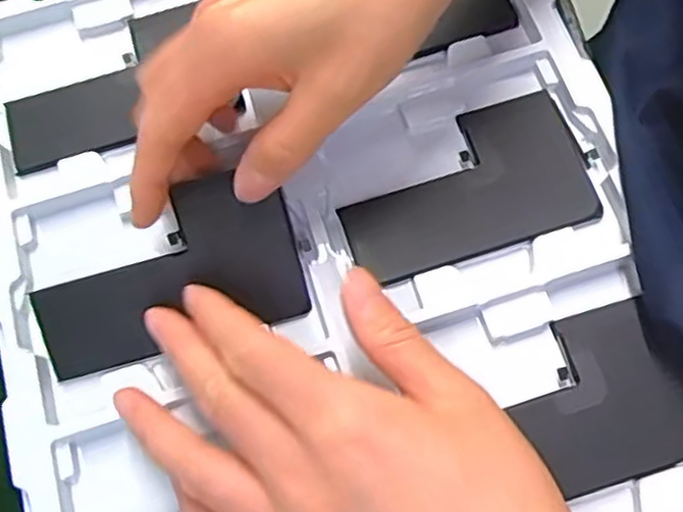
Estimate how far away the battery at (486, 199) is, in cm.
30.6
